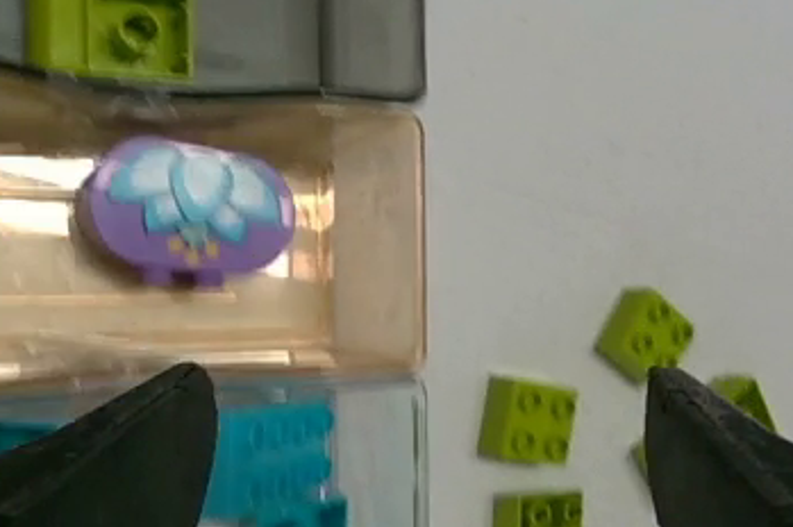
Treating the image as a 2D array with row 0 at the bottom, is the lime-green brick at pixel x=528, y=423 in a higher-numbered row than the lime-green lego at pixel x=537, y=525?
=> yes
Cutting away the image from the top down, is the lime-green brick at pixel x=528, y=423 gone before the lime-green lego at pixel x=537, y=525?
=> yes
Relative to the lime-green brick at pixel x=528, y=423, is steering to the left a move toward or away from it?
=> away from
